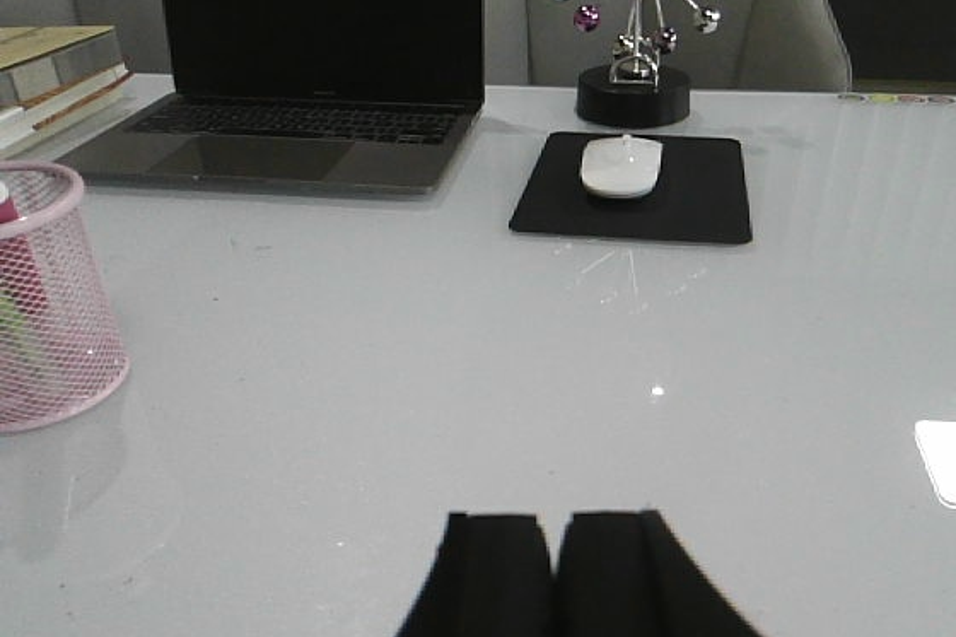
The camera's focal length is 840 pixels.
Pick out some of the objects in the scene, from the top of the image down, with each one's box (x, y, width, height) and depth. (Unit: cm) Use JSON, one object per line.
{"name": "book", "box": [0, 26, 125, 82], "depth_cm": 70.0}
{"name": "book", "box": [0, 63, 131, 96], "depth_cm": 72.5}
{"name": "black mouse pad", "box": [509, 133, 244, 111], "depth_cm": 61.6}
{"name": "white computer mouse", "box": [580, 135, 82, 63], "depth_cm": 61.2}
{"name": "pink mesh basket", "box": [0, 162, 130, 270], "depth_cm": 38.7}

